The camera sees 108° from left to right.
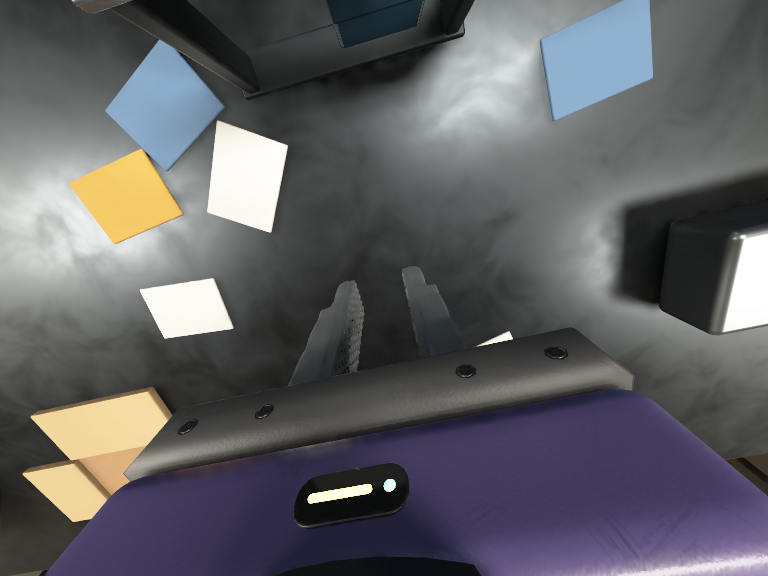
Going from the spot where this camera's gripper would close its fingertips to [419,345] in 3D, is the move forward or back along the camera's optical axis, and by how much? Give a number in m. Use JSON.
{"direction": "back", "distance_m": 0.086}

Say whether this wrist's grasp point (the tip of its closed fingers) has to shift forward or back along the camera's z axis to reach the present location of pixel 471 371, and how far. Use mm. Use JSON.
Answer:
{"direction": "back", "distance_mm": 120}

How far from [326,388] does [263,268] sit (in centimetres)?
24.4

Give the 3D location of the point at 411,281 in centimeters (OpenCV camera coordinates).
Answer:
(1.5, -0.4, 15.5)

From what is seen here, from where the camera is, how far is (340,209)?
0.873 ft

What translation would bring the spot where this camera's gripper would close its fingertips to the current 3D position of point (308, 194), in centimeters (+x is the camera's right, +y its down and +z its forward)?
(-6.9, -8.8, 7.5)

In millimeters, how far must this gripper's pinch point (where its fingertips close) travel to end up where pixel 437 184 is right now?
131

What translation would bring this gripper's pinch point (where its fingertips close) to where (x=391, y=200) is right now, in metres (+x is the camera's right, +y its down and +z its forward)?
(0.008, -0.083, 0.078)

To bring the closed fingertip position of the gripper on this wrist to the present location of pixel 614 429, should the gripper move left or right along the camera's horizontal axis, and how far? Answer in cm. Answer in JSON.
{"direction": "right", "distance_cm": 3.8}

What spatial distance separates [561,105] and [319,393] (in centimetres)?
29.1

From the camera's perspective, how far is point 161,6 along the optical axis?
0.412ft

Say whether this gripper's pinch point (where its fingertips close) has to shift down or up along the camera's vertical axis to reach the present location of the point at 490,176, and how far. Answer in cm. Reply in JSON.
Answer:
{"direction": "up", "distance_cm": 10.3}

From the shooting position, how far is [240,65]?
0.20m

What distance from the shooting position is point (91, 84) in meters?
0.23

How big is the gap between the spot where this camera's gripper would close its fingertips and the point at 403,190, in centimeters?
12.0

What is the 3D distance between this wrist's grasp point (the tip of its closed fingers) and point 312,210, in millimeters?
129

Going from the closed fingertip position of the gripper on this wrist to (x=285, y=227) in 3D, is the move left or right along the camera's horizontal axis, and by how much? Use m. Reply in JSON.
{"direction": "left", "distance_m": 0.094}

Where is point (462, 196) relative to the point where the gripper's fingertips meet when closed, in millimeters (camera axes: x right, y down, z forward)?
(74, -87, 77)

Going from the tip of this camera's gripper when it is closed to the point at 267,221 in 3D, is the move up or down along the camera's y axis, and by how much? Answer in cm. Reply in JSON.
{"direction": "up", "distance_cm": 6.5}

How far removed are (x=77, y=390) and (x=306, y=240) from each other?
34.8 cm
